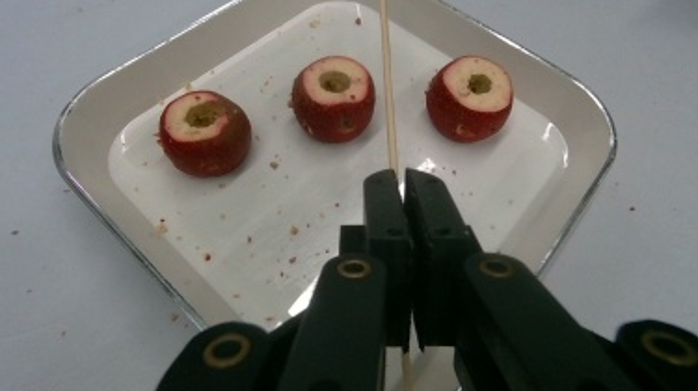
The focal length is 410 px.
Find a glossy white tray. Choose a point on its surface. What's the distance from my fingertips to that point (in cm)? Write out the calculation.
Where the fingertips would meet: pixel (392, 207), depth ≈ 11.4 cm
Glossy white tray: pixel (233, 235), depth ≈ 13.0 cm
Ahead = object depth - fingertip depth = 13.0 - 11.4 = 1.6 cm
Right of the fingertips ≈ -4.9 cm
Down from the fingertips ≈ 1.0 cm
Total distance = √(ahead² + right² + down²) = √(1.6² + (-4.9)² + 1.0²) = 5.3 cm
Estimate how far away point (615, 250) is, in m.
0.14
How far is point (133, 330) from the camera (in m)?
0.12
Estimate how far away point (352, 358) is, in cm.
5.1
